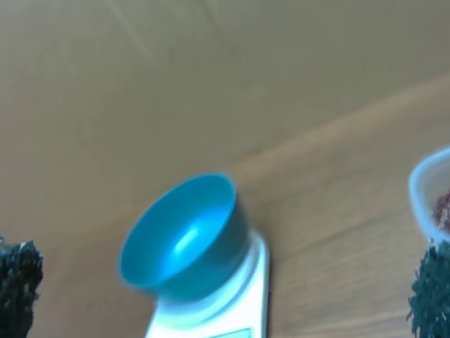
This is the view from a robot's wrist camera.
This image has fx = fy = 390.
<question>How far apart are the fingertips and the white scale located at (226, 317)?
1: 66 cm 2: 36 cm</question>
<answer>2: 36 cm</answer>
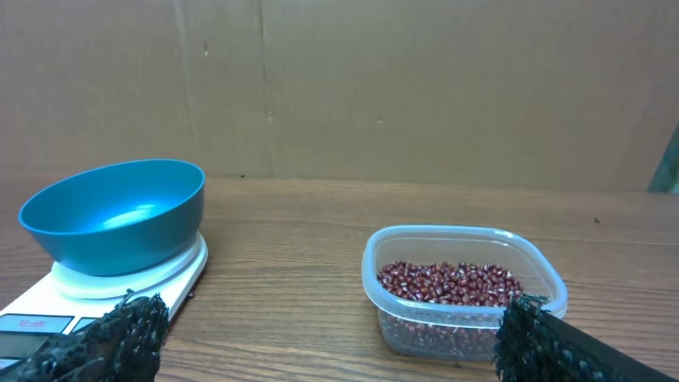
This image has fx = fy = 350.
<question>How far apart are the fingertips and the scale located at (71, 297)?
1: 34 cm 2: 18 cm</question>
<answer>1: 34 cm</answer>
